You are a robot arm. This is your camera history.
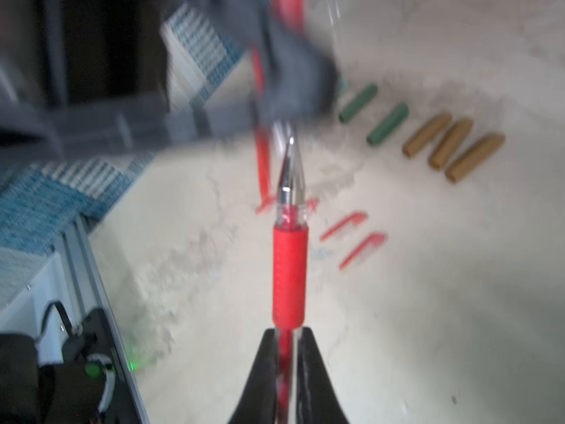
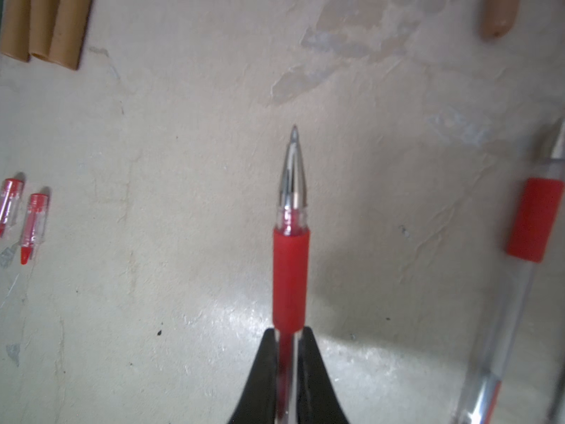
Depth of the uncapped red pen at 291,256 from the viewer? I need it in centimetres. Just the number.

8.0

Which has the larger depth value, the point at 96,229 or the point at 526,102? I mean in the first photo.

point at 96,229

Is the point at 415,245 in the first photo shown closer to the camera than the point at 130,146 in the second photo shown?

no

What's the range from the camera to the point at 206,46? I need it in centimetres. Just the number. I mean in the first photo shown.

47.9

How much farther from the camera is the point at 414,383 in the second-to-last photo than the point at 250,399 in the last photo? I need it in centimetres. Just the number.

12.1

